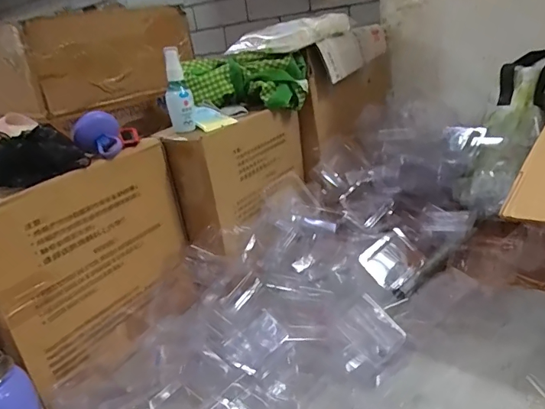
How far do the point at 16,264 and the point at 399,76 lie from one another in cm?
91.9

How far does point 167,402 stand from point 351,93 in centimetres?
71.7

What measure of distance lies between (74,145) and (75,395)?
308 millimetres

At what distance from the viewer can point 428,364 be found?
1.749ft

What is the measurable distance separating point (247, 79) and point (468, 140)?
1.408ft

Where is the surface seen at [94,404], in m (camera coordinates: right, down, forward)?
(-0.212, 0.238, 0.529)

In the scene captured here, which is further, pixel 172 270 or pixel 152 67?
pixel 152 67

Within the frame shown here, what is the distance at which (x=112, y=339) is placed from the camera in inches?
23.32

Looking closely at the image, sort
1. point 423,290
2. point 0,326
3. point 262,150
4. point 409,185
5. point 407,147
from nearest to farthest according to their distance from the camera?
point 0,326, point 423,290, point 262,150, point 407,147, point 409,185

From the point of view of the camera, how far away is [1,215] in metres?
0.468

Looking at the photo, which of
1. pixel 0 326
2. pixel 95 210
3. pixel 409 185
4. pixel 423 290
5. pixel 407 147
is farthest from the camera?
pixel 409 185

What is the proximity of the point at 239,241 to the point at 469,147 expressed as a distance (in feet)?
1.552

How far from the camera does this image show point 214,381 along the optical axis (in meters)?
0.556

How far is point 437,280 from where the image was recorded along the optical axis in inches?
25.85

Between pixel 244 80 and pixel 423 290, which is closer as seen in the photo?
pixel 423 290

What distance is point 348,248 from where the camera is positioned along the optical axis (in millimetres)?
724

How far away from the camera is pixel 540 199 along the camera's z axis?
1.637 ft

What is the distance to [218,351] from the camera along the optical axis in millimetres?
580

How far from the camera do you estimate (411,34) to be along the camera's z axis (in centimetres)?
103.5

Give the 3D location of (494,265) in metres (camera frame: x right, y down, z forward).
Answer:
(0.354, 0.098, 0.701)

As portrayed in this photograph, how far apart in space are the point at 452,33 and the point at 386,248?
56.9 centimetres

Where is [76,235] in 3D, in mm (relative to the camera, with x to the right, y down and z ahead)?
(-239, 38, 543)
